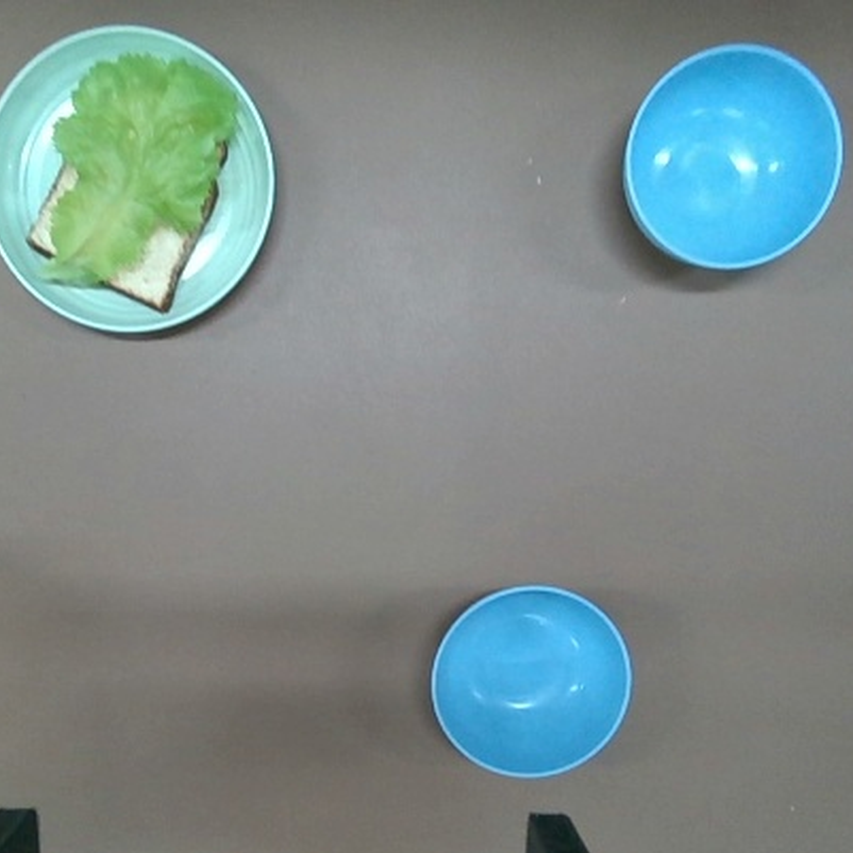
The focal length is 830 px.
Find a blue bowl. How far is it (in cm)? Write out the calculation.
Position in the image: (737, 139)
Edges: (732, 45), (732, 269)
Size in pixels = 269 - 45 = 224 px
Real size ≈ 13.8 cm
Distance = focal length * real size / size in pixels = 830 * 13.8 / 224 = 51.1 cm
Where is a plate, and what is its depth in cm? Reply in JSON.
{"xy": [22, 160], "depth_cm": 57.3}
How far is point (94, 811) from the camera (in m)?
0.635
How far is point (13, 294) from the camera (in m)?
0.590
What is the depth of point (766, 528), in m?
0.590
